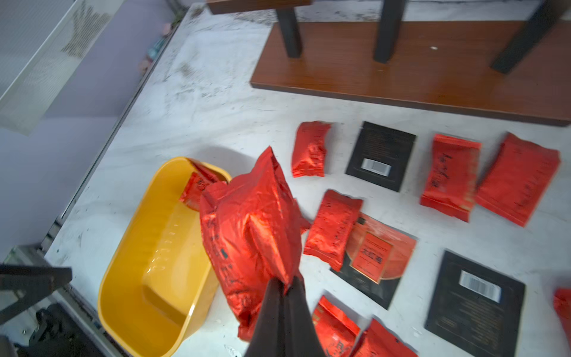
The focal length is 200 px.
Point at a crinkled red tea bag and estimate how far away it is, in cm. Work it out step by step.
Pixel: (308, 158)
Edges: (306, 175), (314, 121)
Size in the image = √((314 − 306)² + (175 − 121)²) = 55 px
Real size ≈ 8.7 cm
Depth = focal length × real size ÷ size in the image = 200 × 8.7 ÷ 55 = 31.6 cm
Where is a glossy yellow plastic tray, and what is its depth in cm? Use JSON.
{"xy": [159, 284], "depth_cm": 34.0}
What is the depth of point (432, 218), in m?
0.264
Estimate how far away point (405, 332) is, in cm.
23.7
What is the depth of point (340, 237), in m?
0.267
